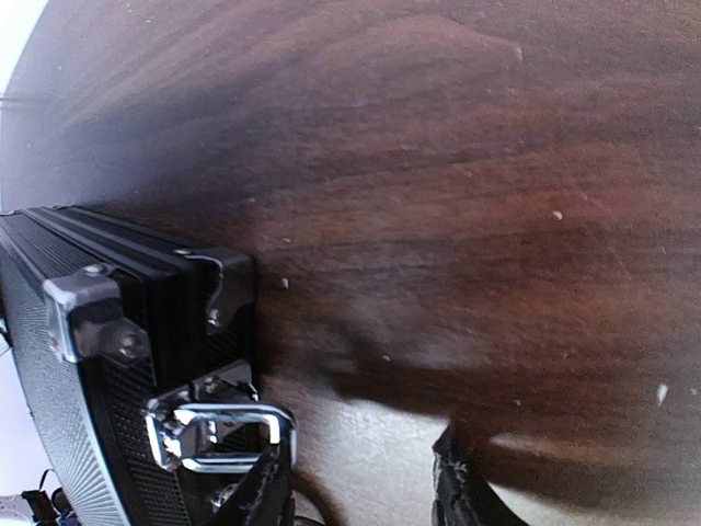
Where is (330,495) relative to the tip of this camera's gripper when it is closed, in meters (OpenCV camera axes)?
(-0.011, 0.033, 0.027)

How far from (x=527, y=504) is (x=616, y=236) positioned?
0.252 feet

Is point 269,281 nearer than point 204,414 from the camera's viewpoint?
No

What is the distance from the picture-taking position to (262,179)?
0.110 meters

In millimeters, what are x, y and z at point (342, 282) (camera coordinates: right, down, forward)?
(-4, 6, 101)

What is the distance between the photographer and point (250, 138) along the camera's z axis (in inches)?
4.32

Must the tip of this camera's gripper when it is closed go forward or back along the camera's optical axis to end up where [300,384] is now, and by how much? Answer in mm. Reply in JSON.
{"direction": "forward", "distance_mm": 23}

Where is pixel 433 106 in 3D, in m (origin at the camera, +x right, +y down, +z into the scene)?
(0.018, -0.036, 0.081)

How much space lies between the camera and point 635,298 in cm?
6.4

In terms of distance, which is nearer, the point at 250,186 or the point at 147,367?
the point at 147,367

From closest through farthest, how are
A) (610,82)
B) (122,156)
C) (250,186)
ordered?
1. (610,82)
2. (250,186)
3. (122,156)

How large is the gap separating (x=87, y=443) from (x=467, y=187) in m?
0.124

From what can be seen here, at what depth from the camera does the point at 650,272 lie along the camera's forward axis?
62mm

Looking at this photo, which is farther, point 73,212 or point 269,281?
point 73,212

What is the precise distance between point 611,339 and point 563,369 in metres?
0.013

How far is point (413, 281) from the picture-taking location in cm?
9.0

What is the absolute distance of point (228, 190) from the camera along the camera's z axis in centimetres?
11.8

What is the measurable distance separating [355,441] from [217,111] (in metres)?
0.119

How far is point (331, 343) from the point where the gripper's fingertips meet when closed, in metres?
0.035

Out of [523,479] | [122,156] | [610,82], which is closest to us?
[610,82]

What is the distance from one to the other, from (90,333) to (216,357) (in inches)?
1.69

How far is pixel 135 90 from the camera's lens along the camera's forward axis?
0.143 m

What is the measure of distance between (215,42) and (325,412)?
0.134 m

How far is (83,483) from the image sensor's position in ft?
0.358

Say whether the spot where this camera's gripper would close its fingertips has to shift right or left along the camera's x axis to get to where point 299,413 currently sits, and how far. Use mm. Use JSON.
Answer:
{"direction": "left", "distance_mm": 21}

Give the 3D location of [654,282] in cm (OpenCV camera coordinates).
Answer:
(6.4, 0.5, 6.2)

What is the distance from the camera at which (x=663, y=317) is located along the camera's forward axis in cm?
6.1
